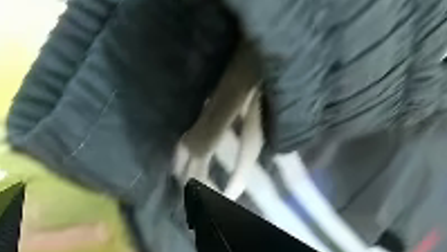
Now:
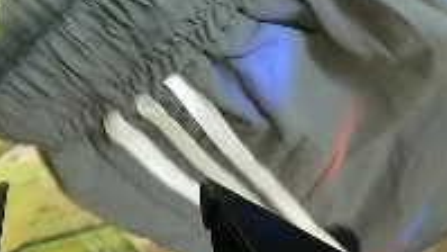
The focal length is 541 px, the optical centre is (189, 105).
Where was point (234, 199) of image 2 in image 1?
on the gripper
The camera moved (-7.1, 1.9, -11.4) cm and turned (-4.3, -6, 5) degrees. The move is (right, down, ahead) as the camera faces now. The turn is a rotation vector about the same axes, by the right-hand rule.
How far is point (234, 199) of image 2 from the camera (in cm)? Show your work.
Same point in image 1: it moves with the camera, so can't triangulate
Estimated depth ≈ 14.8 cm
